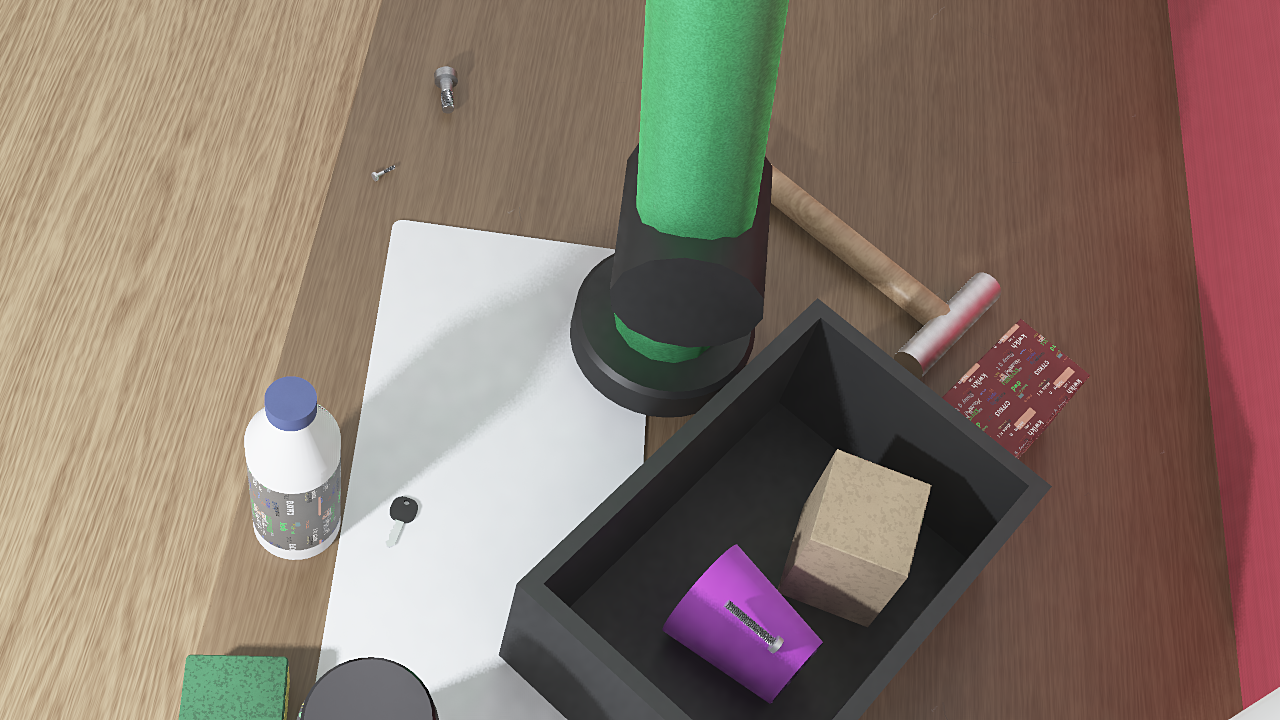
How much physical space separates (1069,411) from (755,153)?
1.330 feet

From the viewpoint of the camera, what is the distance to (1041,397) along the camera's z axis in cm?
108.0

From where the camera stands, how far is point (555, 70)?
1271mm

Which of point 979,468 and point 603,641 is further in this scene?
point 979,468

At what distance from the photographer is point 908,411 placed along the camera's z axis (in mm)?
1030

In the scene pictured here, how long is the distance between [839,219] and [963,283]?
0.380 ft

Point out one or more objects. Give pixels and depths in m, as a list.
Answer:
- hammer (891, 279): 1.187 m
- bottle (294, 471): 0.907 m

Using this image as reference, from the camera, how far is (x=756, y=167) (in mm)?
934

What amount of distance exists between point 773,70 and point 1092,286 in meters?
0.495

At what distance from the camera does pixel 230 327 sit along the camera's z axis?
201.0 cm

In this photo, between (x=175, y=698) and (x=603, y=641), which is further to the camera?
(x=175, y=698)

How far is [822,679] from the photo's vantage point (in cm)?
102.2

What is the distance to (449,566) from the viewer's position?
1022 millimetres

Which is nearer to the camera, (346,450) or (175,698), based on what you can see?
(346,450)

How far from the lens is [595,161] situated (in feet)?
4.028

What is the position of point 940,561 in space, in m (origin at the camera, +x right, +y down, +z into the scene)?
(0.215, 0.144, 1.084)

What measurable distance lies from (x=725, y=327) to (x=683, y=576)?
17.5cm

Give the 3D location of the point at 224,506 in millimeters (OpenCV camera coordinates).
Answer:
(-515, 182, 1877)
